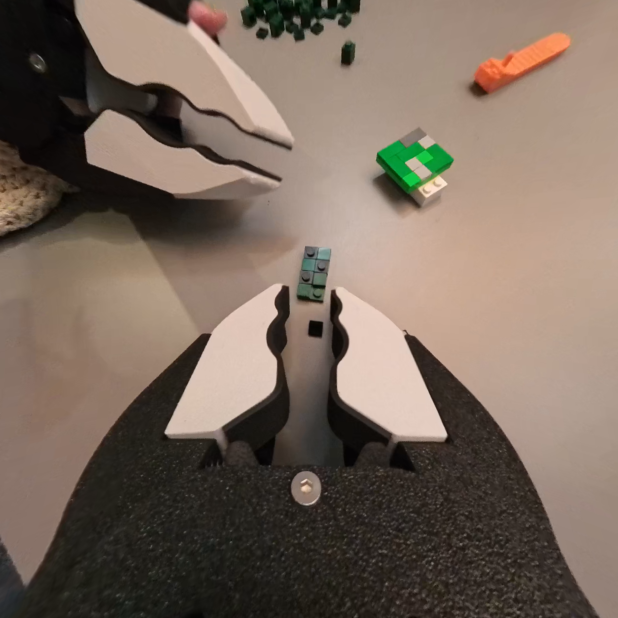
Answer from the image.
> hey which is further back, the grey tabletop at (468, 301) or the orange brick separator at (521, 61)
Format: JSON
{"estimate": "orange brick separator"}
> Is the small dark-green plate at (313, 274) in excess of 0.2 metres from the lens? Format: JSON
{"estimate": false}
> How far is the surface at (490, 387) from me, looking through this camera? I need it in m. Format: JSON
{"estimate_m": 0.137}
